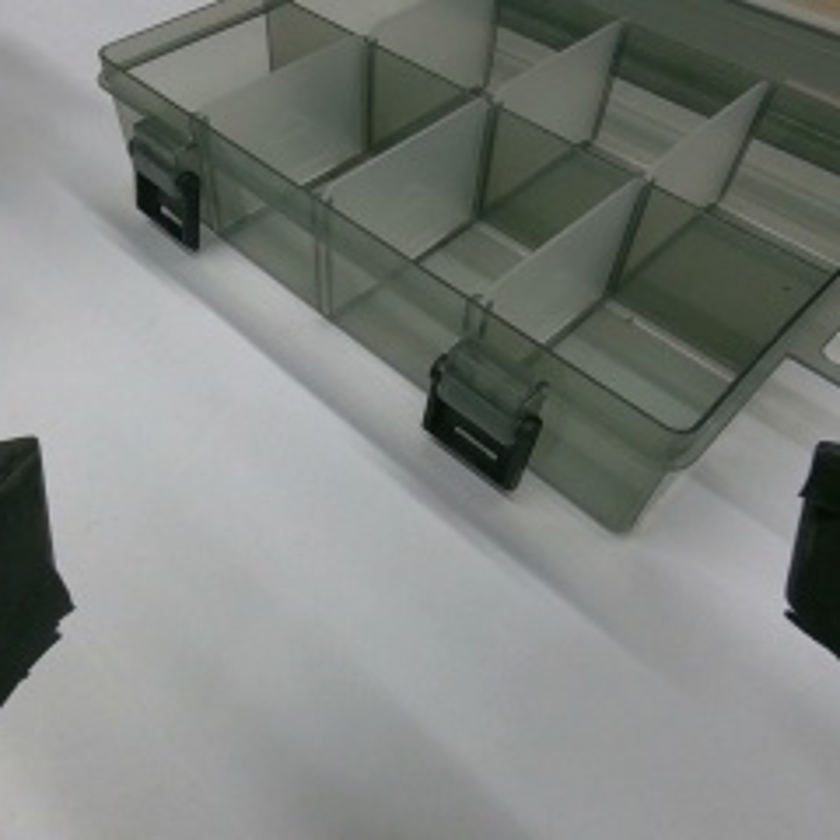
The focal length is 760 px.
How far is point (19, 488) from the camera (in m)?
0.077
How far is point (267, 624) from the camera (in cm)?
15.8
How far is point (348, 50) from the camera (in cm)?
22.7
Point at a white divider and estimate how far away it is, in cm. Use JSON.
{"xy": [554, 96], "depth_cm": 22.9}
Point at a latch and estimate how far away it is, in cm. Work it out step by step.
Location: (484, 421)
Endpoints: (431, 375), (533, 443)
Size in pixels = sqrt((533 - 431)**2 + (443 - 375)**2) = 123 px
Physical size ~ 2.6 cm
Distance = focal length * physical size / size in pixels = 760 * 2.6 / 123 = 16.1 cm
